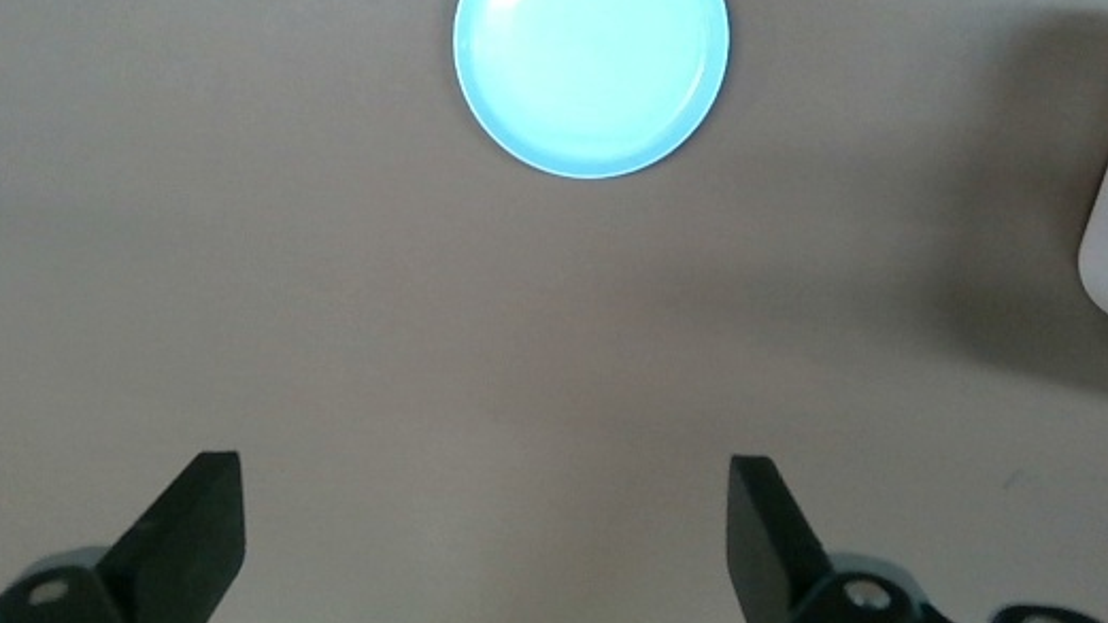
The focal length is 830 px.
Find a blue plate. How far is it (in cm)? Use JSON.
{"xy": [594, 20], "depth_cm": 56.5}
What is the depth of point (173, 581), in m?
0.122
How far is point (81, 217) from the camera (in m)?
0.623
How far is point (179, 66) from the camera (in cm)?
59.8
